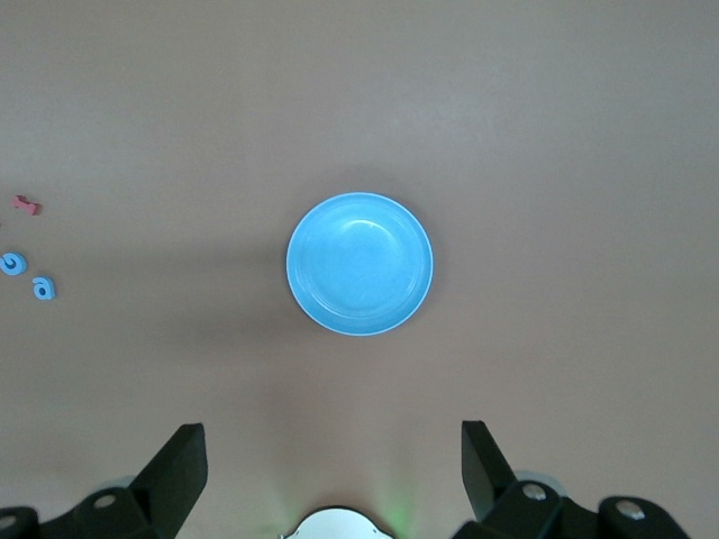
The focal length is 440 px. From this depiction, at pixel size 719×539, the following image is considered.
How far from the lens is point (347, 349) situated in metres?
0.638

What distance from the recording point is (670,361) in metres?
0.633

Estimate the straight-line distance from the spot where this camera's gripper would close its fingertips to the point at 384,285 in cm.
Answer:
45.1

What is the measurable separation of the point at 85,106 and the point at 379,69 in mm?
389

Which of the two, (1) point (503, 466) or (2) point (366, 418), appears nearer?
(1) point (503, 466)

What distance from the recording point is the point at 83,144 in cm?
57.9

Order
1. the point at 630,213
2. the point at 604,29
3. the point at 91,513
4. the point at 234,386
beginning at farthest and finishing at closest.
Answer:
the point at 234,386 → the point at 630,213 → the point at 604,29 → the point at 91,513

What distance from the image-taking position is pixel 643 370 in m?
0.637

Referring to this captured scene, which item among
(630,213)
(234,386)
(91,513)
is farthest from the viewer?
(234,386)

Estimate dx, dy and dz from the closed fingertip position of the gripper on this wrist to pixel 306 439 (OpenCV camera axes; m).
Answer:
(-0.076, 0.201, 0.508)

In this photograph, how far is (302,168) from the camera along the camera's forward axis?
1.911 ft

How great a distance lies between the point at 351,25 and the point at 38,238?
51.9 cm

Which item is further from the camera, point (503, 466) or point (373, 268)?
point (373, 268)

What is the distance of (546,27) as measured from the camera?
53.9cm

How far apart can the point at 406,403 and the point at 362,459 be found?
11.8 cm

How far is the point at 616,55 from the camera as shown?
1.787 feet

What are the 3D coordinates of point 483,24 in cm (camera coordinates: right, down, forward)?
(15.2, -30.9, 53.9)

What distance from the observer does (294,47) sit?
0.549 metres

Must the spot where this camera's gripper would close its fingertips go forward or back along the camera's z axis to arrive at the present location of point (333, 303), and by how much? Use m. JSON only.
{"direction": "forward", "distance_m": 0.452}

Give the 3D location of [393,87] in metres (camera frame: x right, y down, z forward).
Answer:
(0.041, -0.237, 0.558)

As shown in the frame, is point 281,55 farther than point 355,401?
No

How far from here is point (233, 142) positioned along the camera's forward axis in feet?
1.889

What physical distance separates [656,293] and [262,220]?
22.23 inches

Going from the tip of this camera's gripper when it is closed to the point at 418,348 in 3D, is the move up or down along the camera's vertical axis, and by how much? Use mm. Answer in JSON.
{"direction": "down", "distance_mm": 53}

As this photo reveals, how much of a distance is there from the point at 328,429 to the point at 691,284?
566mm

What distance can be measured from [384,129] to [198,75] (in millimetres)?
251

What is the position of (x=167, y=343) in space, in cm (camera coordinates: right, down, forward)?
(-28.7, 10.6, 64.0)
